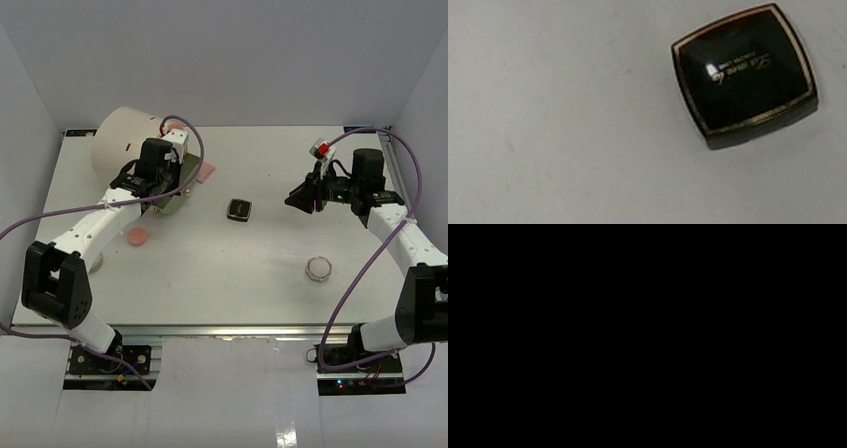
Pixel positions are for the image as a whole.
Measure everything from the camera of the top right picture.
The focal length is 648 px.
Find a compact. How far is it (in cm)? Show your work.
Pixel: (745, 76)
Edge pixels: (684, 100), (804, 51)
Size in pixels = sqrt((804 - 684)**2 + (100 - 51)**2) = 130 px
True size ~ 6.7 cm
Distance = focal length * true size / size in pixels = 648 * 6.7 / 130 = 33.4 cm
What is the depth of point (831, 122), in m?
0.337
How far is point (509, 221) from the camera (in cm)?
36.6
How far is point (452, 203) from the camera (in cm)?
37.9
